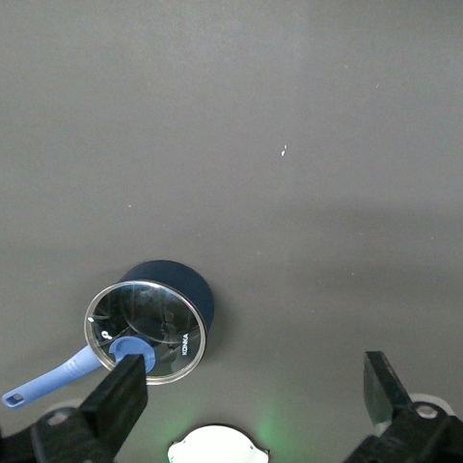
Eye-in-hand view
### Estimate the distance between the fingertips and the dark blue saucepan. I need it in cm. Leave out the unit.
36.8

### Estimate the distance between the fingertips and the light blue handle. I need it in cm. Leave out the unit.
44.0

